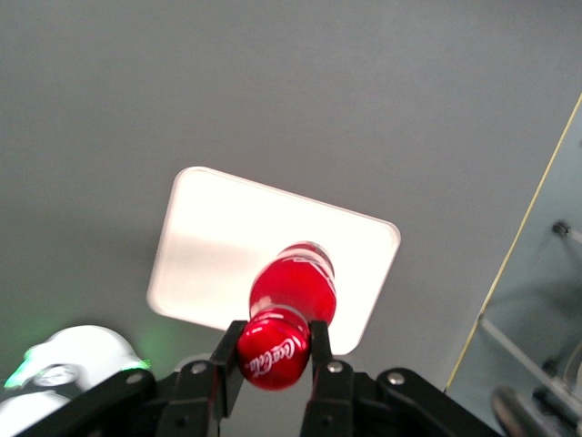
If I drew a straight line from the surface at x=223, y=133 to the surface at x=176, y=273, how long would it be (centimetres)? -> About 24 centimetres apart.
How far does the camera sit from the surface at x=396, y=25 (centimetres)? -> The depth is 52 centimetres.
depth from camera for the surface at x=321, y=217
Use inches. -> Approximately 23 inches.
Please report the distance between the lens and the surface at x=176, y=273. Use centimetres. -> 59 centimetres.
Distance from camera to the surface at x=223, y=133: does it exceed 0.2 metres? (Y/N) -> Y.
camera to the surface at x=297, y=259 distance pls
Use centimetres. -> Approximately 19 centimetres.
